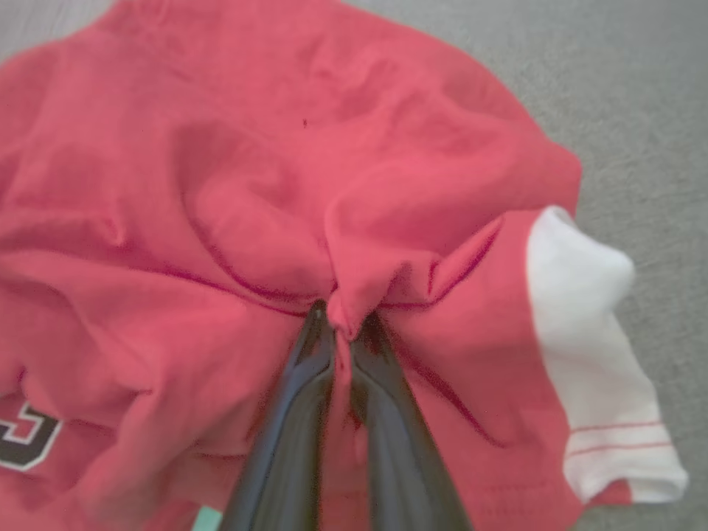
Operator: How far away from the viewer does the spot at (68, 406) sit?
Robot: Around 9 centimetres.
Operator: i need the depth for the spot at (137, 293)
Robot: Around 9 centimetres.
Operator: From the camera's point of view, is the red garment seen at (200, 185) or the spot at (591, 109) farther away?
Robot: The spot at (591, 109).
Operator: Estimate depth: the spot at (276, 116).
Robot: Around 13 centimetres.
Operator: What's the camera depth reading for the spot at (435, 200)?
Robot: Around 10 centimetres.
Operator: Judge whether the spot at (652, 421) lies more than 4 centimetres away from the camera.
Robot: Yep.
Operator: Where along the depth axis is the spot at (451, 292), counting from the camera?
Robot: Around 9 centimetres.
